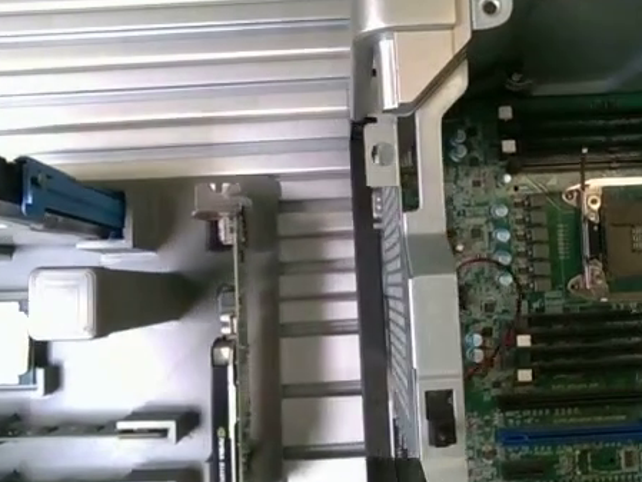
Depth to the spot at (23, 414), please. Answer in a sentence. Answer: Its depth is about 14.3 inches.
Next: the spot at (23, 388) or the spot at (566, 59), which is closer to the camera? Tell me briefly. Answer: Closer: the spot at (566, 59)
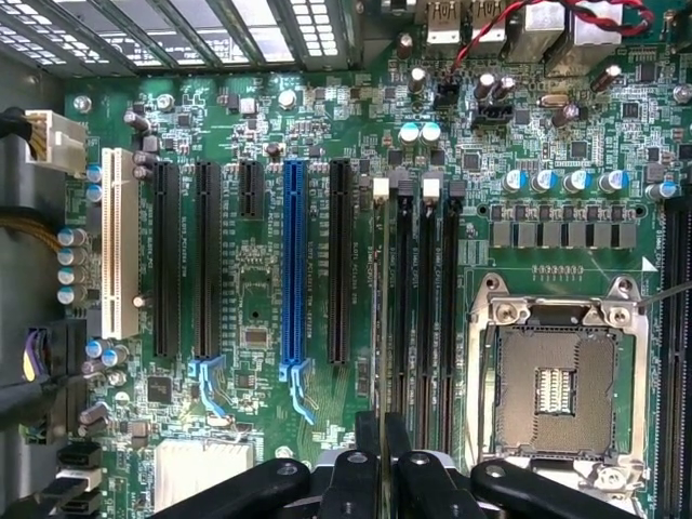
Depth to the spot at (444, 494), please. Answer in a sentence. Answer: Its depth is about 3.3 inches.
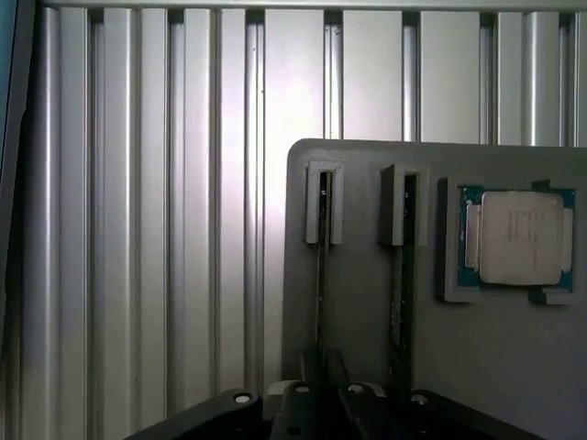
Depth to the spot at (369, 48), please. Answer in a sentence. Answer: Its depth is about 7.2 inches.
